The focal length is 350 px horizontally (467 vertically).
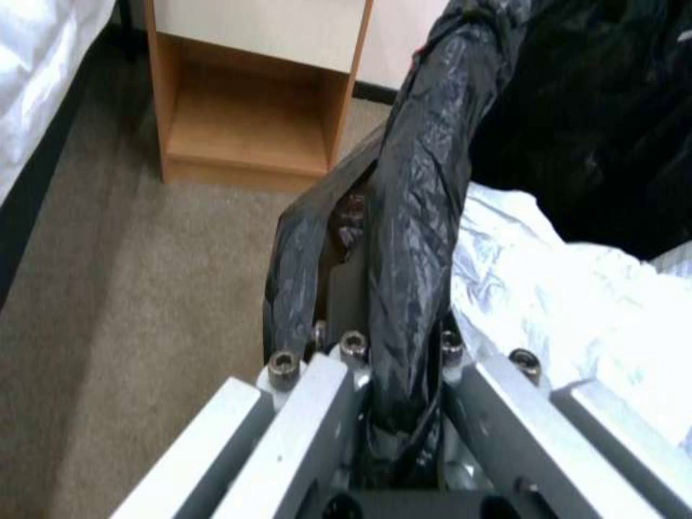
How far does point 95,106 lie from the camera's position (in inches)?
33.08

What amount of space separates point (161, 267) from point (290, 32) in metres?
0.425

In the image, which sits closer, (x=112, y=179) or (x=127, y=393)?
(x=127, y=393)

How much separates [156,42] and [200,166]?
23.7cm

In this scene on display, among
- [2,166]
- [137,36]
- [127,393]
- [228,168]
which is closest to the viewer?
[2,166]

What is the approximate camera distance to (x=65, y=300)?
61.3cm

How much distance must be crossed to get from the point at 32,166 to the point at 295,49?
431 millimetres

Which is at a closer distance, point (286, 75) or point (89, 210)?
point (89, 210)

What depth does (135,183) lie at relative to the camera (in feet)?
2.530

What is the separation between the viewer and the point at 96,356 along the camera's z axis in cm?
58.7

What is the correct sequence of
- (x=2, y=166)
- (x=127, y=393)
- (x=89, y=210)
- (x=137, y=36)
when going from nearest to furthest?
(x=2, y=166) → (x=127, y=393) → (x=89, y=210) → (x=137, y=36)

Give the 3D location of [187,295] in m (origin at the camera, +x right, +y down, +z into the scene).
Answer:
(-0.311, 0.056, 0.688)

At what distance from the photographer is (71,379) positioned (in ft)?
1.839

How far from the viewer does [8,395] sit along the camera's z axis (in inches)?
20.68

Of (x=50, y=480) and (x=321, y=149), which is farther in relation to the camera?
(x=321, y=149)

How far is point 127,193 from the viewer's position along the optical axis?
0.753m

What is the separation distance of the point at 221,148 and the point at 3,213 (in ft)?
1.550

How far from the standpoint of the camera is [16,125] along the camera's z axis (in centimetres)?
29.5

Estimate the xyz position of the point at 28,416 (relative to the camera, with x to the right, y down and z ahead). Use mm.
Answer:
(-476, 179, 521)

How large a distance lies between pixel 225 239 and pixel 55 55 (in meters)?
0.456

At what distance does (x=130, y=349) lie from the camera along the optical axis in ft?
1.994

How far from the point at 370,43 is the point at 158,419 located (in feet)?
3.080

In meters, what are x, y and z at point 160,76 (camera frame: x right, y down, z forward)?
(-0.345, -0.253, 0.649)
